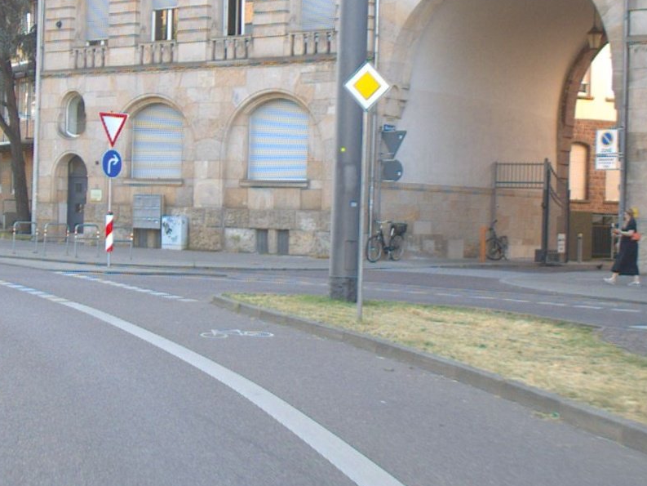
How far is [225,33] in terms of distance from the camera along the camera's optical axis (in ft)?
133

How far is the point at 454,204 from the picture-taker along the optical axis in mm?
40479

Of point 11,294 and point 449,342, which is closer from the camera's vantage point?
point 449,342

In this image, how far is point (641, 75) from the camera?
107 ft

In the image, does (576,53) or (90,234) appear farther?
(576,53)

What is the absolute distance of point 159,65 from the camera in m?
41.0

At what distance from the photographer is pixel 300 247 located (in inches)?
1507

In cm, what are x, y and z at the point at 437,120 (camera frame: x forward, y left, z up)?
(3952, -338, 348)

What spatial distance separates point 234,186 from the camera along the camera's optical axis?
131 feet

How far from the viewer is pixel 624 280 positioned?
97.3ft

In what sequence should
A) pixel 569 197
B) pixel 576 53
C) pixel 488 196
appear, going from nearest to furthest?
1. pixel 488 196
2. pixel 576 53
3. pixel 569 197

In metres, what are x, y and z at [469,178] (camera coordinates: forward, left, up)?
(41.28, -4.51, 1.91)

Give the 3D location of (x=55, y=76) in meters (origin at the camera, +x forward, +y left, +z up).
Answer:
(43.79, 9.03, 5.35)

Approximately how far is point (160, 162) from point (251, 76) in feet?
15.2

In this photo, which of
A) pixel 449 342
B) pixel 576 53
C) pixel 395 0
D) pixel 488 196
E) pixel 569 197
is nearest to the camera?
pixel 449 342

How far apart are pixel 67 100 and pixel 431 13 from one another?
13450 millimetres

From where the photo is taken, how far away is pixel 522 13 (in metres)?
41.1

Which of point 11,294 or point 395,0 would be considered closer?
point 11,294

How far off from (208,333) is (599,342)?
15.3 ft

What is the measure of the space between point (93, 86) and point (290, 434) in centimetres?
3524

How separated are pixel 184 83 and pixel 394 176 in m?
7.98

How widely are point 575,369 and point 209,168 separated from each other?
28831 millimetres

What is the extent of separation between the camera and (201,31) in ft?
132
